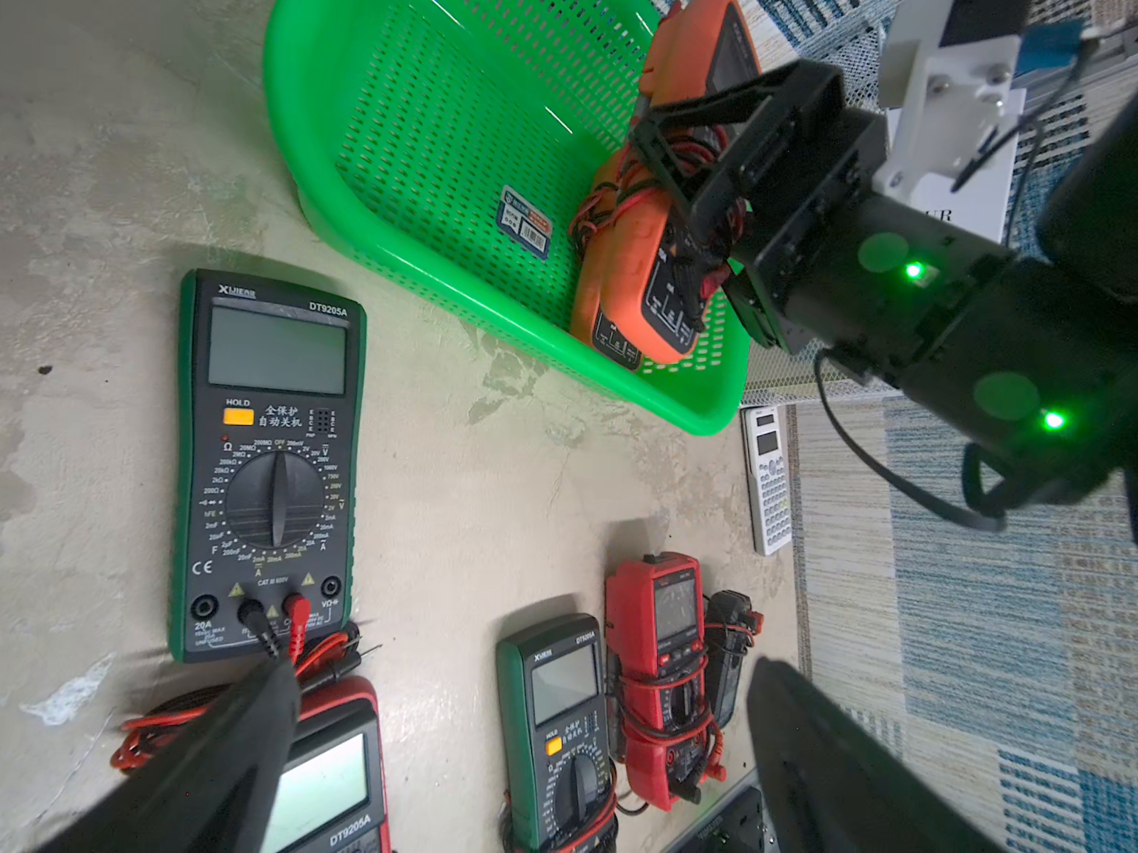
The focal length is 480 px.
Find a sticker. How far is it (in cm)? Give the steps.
Pixel: (521, 220)
Edge pixels: (499, 203), (550, 243)
Span in the image = sqrt((550 - 499)**2 + (243 - 203)**2) = 65 px
Physical span ~ 5.0 cm
Distance = focal length * physical span / span in the image = 480 * 5.0 / 65 = 36.9 cm
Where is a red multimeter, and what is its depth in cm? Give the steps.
Pixel: (654, 591)
Edge pixels: (616, 687), (702, 677)
Span in the image = sqrt((702 - 616)**2 + (687 - 677)**2) = 87 px
Physical span ~ 6.8 cm
Distance = focal length * physical span / span in the image = 480 * 6.8 / 87 = 37.5 cm
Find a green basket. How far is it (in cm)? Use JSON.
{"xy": [431, 102], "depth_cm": 32.3}
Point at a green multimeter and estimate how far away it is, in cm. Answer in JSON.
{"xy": [270, 339], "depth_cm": 23.4}
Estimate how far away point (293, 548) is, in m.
0.234
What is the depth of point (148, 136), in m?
0.228
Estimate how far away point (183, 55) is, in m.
0.239
